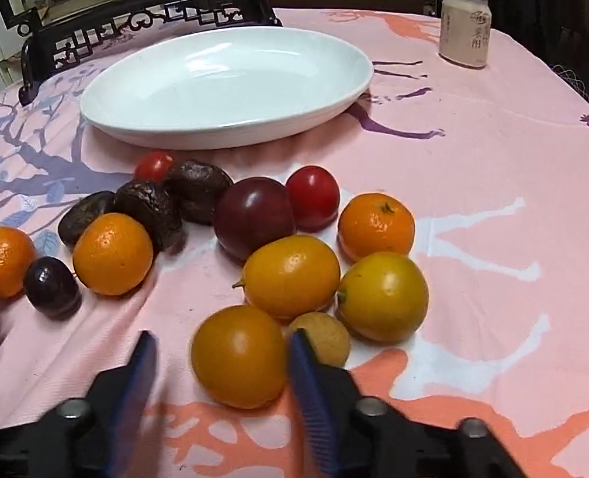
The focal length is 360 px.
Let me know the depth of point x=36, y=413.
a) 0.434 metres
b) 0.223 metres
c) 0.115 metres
c
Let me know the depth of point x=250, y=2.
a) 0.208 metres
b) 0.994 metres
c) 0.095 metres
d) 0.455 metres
d
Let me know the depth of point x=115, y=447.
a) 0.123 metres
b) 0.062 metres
b
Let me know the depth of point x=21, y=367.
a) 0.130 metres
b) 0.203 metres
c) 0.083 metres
a
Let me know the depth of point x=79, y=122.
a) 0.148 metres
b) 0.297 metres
b
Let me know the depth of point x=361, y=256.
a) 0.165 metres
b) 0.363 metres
a
